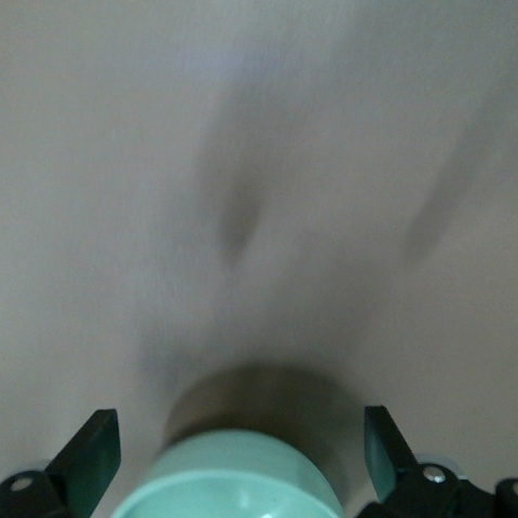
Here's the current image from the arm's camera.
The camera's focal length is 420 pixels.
[INFO] EE-frame vertical error the green bowl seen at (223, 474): 3.7 centimeters down.
[INFO] the green bowl L-R distance from jaws: 1.0 centimeters left.
[INFO] the green bowl ahead of fingertips along the gripper's axis: 1.6 centimeters.
